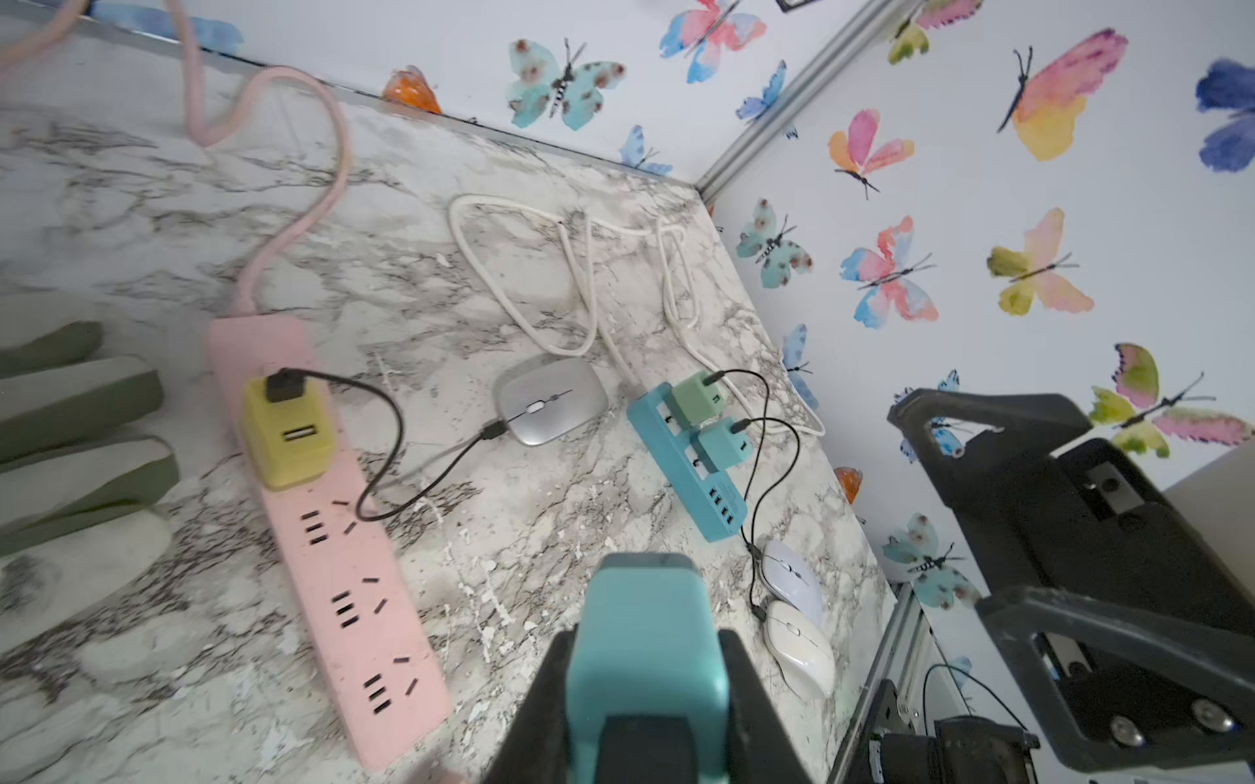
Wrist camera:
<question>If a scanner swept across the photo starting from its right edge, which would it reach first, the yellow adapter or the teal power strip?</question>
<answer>The teal power strip</answer>
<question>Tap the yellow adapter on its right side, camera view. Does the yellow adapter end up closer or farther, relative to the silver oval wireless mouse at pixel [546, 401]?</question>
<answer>Farther</answer>
